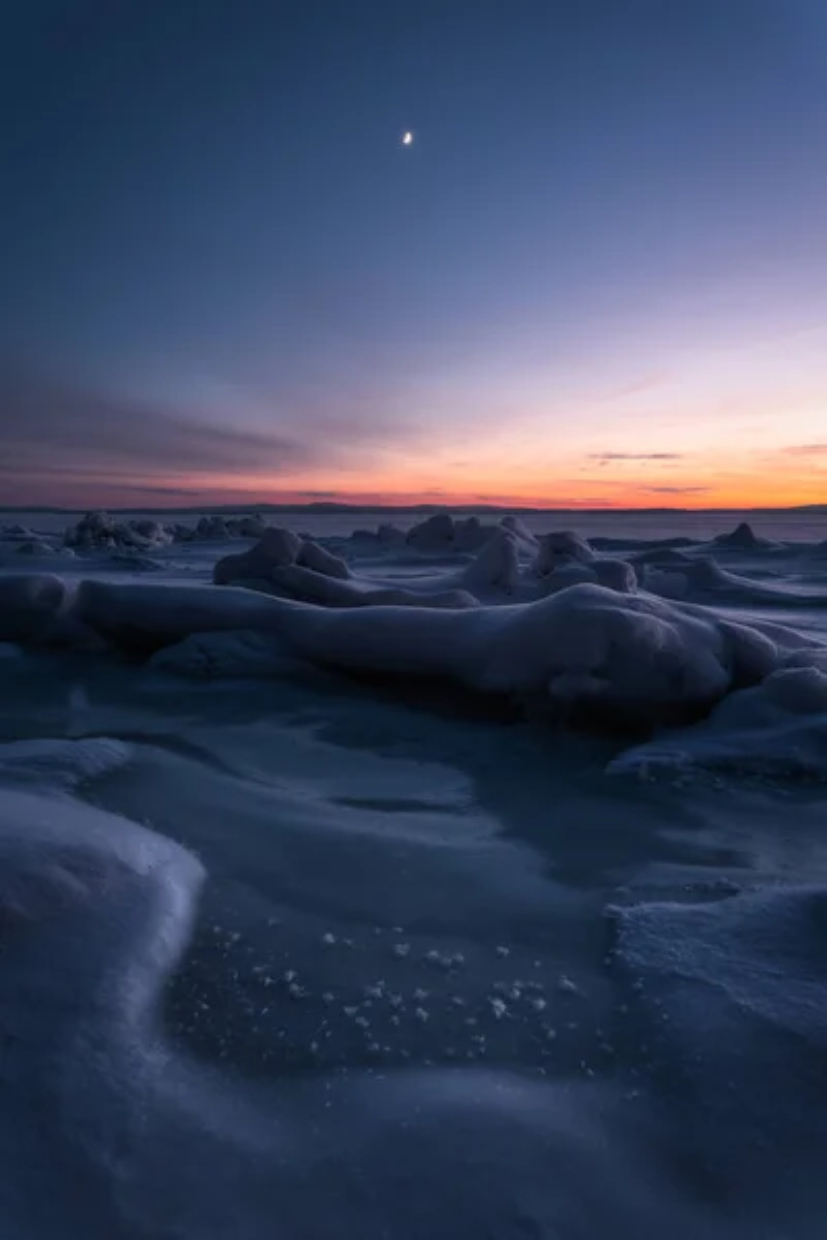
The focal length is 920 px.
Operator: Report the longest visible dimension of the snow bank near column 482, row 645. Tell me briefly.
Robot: It measures roughly 9.1 feet.
